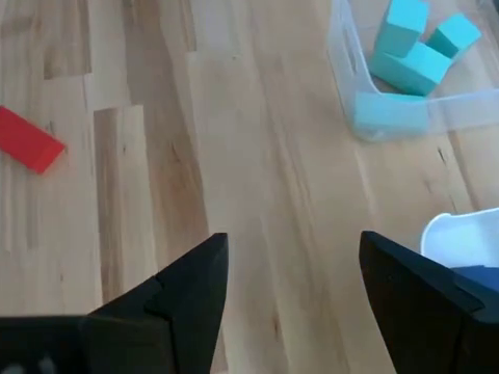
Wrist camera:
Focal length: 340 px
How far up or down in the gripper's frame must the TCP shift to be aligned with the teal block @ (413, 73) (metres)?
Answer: Shift 0.05 m up.
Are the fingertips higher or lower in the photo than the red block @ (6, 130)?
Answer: The fingertips are lower in the photo.
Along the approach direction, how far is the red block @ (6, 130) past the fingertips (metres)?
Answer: Around 0.18 m to go.
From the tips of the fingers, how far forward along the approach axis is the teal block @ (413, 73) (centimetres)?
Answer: The teal block @ (413, 73) is 21 cm ahead.
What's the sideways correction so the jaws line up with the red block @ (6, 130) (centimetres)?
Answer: Maybe 23 cm left.
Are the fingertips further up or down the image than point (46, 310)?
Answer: In the image, the fingertips appear further up.
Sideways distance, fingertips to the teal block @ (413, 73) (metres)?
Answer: 0.12 m right, roughly.
